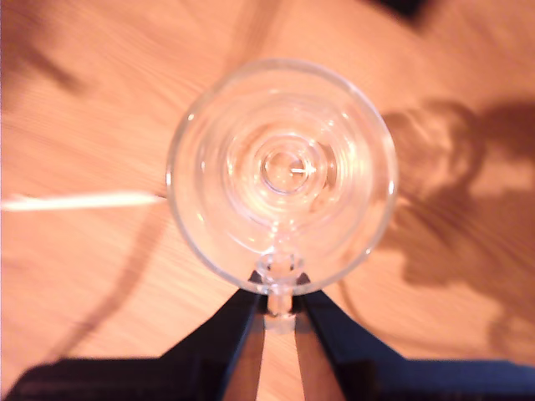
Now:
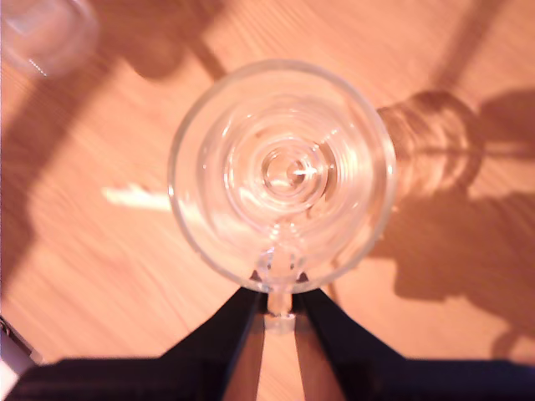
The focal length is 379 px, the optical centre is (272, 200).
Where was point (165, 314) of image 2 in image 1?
[71, 300]
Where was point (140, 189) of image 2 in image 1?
[42, 196]
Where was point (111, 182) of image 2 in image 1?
[18, 195]
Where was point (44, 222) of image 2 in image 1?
out of view
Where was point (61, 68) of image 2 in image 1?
out of view
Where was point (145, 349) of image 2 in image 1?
[57, 334]
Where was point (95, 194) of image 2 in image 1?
[6, 206]
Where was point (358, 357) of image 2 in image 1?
on the gripper
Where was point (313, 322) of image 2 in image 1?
on the gripper
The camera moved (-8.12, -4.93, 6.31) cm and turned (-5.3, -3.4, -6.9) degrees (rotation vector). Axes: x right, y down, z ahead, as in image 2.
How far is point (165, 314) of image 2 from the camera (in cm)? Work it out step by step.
In image 1: (71, 300)
Lens distortion: small
Without the rotation = (71, 300) rotated by (5.3, 3.4, 6.9) degrees = (94, 239)
Disparity in y = 239 − 314 = -75 px
Pixels from centre = 239 − 200 = 39 px
Depth = (focal length × move down − pixels from centre × move ahead) / disparity = (379 × (-4.93) − 39 × 6.31) / (-75) = (-1868.47 − 246.09) / (-75) = -2114.56 / (-75) = 28.2 cm
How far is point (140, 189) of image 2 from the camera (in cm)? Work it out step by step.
In image 1: (42, 196)
Lens distortion: small
Without the rotation = (42, 196) rotated by (5.3, 3.4, 6.9) degrees = (74, 136)
Disparity in x = 74 − 140 = -66 px
Pixels from centre = 74 − 272 = -198 px
Depth = (focal length × move right − pixels from centre × move ahead) / disparity = (379 × (-8.12) − (-198) × 6.31) / (-66) = (-3077.48 − (-1249.38)) / (-66) = -1828.1 / (-66) = 27.7 cm
